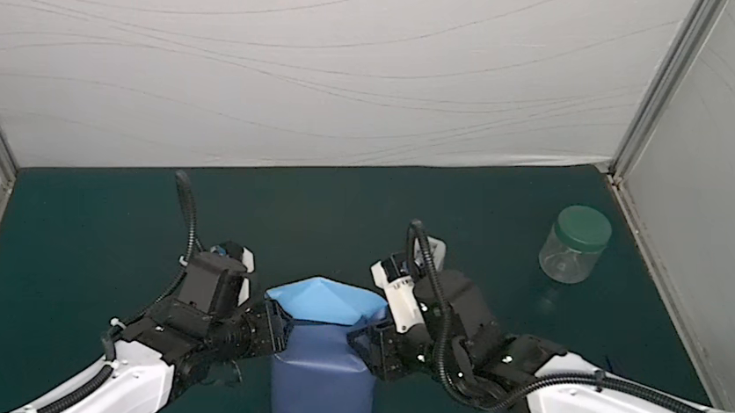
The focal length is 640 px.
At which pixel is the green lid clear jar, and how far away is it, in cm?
(572, 251), 102.7 cm
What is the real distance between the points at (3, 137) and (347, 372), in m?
0.799
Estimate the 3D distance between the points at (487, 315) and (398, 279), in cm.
12.7
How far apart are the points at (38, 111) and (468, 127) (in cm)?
79.6
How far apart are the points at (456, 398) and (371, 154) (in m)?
0.665
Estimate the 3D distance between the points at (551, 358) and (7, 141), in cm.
103.4
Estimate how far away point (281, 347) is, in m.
0.796
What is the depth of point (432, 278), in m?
0.642
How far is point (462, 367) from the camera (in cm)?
66.0
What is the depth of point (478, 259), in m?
1.094
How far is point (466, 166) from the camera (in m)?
1.264
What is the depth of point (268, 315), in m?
0.781
